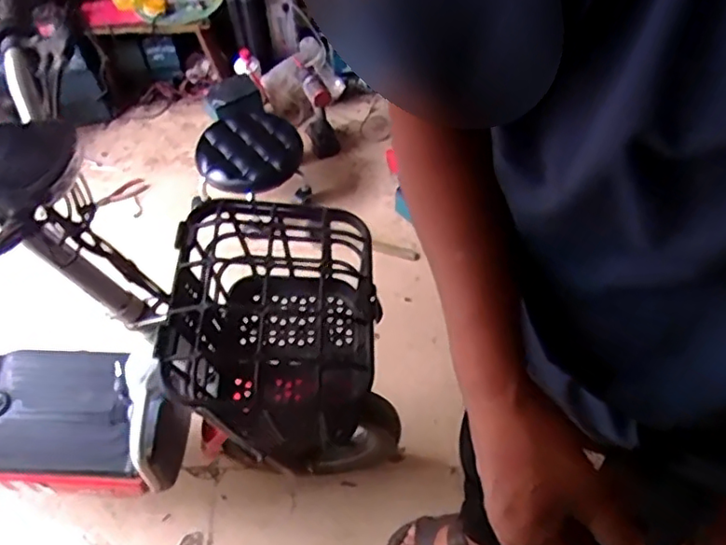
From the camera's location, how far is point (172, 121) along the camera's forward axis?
2165 mm

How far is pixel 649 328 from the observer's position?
364 millimetres

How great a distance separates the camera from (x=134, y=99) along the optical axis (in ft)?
7.24

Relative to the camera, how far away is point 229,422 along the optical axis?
807 millimetres

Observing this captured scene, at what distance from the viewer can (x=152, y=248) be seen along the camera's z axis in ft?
6.21

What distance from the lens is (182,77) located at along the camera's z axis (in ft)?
7.39

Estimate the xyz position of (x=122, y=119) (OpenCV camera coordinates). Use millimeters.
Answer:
(-853, -541, 2159)

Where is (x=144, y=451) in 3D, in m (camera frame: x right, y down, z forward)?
(-0.365, 0.298, 1.017)

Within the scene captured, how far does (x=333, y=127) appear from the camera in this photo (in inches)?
79.84

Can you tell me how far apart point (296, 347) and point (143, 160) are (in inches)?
50.70

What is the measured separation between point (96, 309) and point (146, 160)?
85.3 cm

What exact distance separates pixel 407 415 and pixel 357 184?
0.80m

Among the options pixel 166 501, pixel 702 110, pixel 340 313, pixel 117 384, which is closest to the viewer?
pixel 702 110

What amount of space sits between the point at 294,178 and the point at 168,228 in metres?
0.47

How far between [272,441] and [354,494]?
54.1 centimetres

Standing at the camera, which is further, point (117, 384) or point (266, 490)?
point (266, 490)

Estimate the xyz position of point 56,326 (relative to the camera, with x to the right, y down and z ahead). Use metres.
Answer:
(-0.636, 0.111, 1.263)

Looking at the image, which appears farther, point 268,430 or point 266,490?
point 266,490

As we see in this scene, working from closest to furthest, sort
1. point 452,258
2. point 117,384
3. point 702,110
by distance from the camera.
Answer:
point 702,110, point 452,258, point 117,384

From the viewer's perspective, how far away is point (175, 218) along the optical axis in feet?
6.56

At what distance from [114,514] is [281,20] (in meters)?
1.60

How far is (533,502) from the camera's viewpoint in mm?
383

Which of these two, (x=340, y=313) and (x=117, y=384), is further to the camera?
(x=117, y=384)
